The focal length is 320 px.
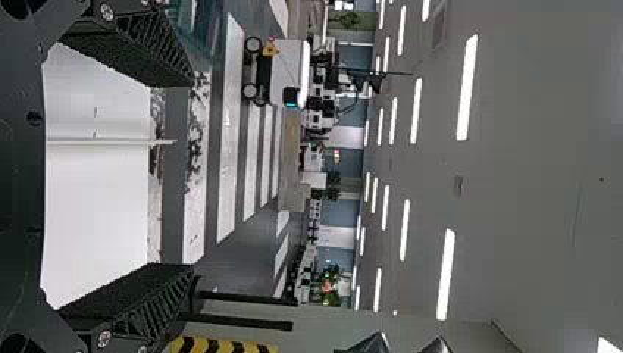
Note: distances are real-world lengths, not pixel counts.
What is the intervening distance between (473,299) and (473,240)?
0.61 metres

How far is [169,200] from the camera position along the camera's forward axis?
7.109 ft

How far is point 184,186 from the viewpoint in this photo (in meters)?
2.38

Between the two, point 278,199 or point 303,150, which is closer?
point 278,199

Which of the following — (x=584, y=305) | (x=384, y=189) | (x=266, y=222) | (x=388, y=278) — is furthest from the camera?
(x=384, y=189)

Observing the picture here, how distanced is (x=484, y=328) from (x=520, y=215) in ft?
3.53

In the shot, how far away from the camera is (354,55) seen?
1264.1cm

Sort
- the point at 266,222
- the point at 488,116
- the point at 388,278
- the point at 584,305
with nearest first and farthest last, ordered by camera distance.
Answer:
the point at 584,305 → the point at 488,116 → the point at 266,222 → the point at 388,278

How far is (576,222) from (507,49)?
1882mm

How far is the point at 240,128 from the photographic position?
12.002ft

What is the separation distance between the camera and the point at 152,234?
6.481 feet

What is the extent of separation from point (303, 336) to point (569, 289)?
1.90 metres

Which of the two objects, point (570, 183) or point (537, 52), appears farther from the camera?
point (537, 52)

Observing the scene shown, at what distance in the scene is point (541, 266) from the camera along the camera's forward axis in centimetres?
235.7

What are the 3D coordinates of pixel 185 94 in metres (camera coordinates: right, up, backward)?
(-0.906, 0.578, -2.289)

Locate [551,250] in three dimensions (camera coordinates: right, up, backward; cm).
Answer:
(172.4, -54.5, -226.6)

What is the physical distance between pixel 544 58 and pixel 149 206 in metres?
3.11

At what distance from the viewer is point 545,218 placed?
7.711 feet

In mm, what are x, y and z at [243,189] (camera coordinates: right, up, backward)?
(-846, -173, -3943)

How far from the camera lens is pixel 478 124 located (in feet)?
11.82

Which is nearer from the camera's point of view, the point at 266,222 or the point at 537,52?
the point at 537,52

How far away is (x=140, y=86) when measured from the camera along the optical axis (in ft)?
1.81

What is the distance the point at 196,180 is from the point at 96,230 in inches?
86.00
